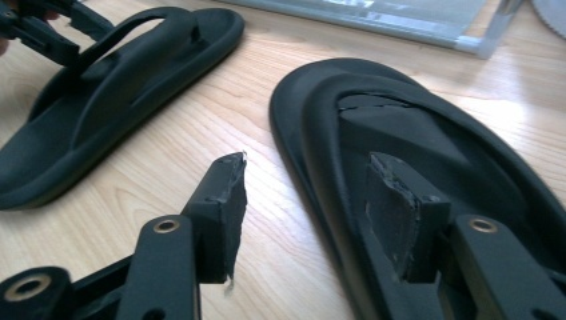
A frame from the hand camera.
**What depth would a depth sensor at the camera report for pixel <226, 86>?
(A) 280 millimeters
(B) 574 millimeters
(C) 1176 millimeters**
(A)

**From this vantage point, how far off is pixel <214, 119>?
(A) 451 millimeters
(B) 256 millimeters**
(B)

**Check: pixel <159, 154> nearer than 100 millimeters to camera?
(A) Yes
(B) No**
(B)

